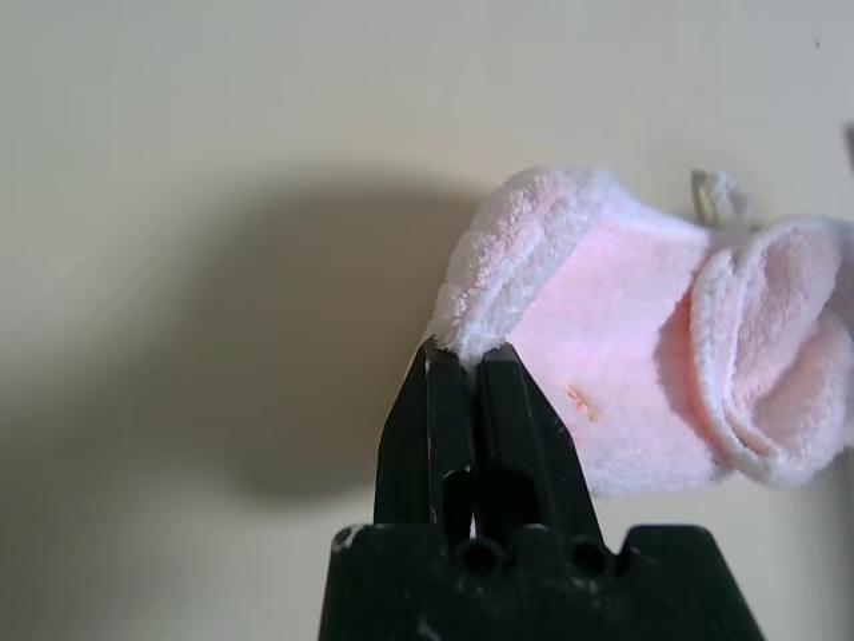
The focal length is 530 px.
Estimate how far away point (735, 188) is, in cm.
29.2
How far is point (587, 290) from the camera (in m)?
0.186
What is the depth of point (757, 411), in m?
0.212
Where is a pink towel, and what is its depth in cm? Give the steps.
Pixel: (686, 346)
Endpoints: (641, 203), (641, 492)
Span in the image = 492 - 203 = 289 px
Real span ≈ 11.0 cm
Distance from the camera = focal length · real span / span in the image = 530 · 11.0 / 289 = 20.2 cm
